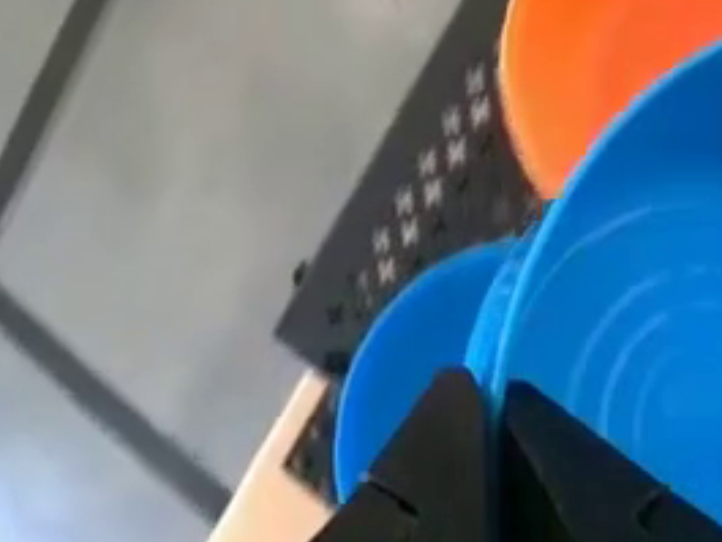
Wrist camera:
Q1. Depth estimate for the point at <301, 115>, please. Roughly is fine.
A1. about 1.46 metres

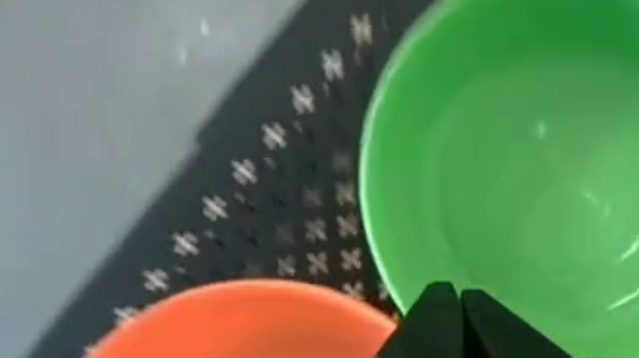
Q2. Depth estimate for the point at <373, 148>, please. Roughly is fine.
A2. about 0.17 metres

